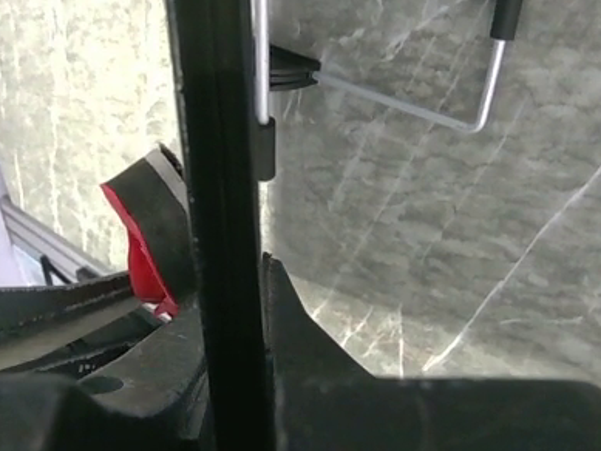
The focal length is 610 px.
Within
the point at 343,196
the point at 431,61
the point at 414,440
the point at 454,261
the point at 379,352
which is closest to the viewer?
the point at 414,440

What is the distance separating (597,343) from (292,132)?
20.2 centimetres

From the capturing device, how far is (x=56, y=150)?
0.616 metres

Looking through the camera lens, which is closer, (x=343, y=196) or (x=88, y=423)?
(x=88, y=423)

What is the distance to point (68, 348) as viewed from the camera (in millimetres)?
154

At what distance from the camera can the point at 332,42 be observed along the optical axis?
0.323 m

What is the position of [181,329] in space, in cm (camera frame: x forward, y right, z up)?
(9.6, -1.9, -1.6)

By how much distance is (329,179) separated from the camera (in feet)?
1.225

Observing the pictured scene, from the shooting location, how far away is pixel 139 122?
0.485 meters

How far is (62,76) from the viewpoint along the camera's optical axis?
53.6 centimetres

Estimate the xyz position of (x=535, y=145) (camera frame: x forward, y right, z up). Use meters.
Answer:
(0.277, 0.106, 0.036)

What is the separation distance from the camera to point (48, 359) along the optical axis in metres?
0.151

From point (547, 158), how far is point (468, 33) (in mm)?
67

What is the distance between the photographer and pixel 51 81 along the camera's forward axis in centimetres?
55.5

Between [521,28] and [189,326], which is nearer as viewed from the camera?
[189,326]

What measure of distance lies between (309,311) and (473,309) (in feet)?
0.451

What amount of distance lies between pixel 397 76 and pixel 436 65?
0.91 inches
